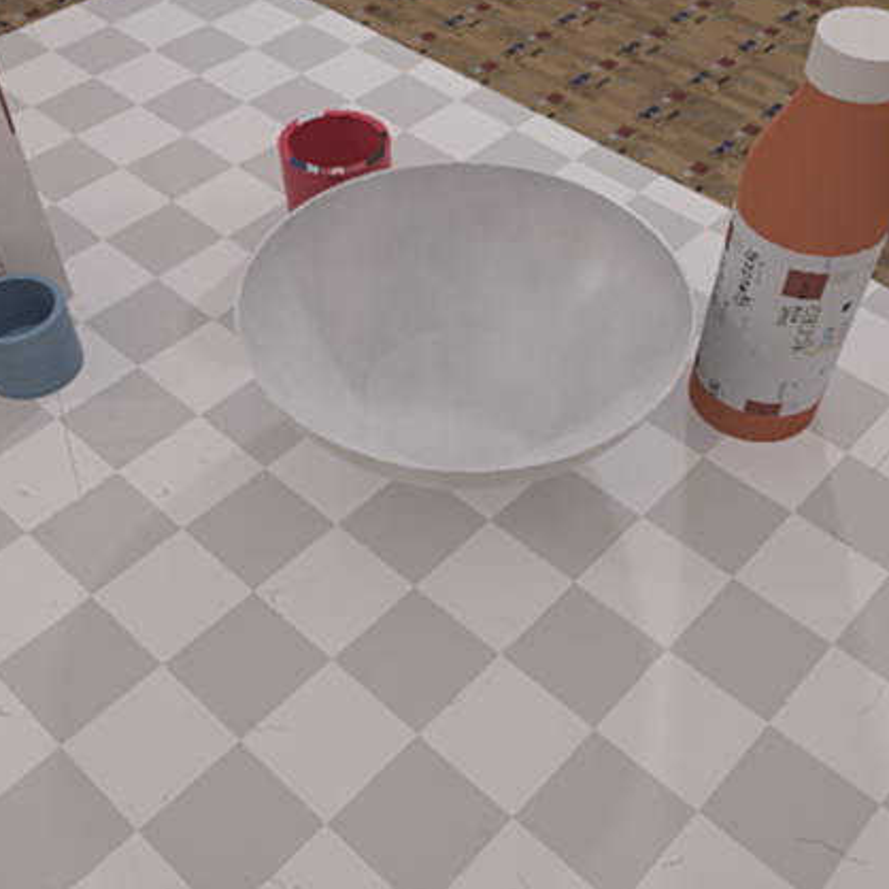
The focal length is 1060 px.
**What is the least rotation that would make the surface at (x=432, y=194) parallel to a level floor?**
63°

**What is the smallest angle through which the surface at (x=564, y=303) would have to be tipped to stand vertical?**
47°

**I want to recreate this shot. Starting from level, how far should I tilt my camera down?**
49°

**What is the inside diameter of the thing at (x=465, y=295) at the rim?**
16 centimetres

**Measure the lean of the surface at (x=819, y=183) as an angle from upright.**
22°

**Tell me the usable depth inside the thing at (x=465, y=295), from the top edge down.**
5 centimetres

